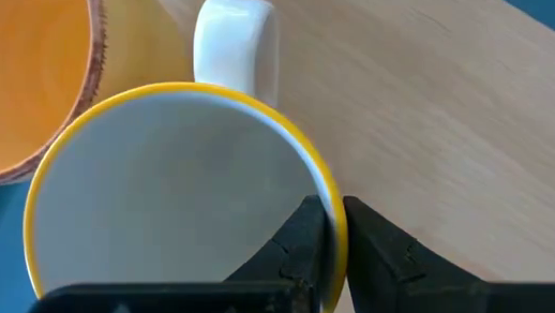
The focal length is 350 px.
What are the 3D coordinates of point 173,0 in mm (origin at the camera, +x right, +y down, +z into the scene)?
(-51, -77, 173)

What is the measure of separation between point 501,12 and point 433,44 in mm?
37

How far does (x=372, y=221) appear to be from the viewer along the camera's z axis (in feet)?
0.278

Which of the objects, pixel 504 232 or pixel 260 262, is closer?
pixel 260 262

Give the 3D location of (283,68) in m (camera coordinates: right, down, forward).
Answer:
(0.003, -0.043, 0.169)

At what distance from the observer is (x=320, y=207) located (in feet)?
0.305

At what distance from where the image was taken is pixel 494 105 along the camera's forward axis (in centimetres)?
16.0

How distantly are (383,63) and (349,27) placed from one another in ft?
0.079

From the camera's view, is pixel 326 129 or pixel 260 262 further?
pixel 326 129

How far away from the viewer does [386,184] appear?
0.546 feet

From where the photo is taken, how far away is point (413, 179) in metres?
0.165

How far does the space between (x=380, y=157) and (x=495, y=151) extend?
5.6 centimetres

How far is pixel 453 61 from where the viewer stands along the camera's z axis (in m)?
0.161

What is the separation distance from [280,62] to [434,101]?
0.254ft

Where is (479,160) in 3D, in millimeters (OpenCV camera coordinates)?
(98, 2, 161)

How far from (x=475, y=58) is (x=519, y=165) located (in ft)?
0.184

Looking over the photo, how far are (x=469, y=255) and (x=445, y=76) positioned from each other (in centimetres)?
8.8

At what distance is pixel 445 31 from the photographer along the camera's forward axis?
0.161 metres

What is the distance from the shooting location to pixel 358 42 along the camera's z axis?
165 mm

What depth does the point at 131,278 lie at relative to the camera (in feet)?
0.374
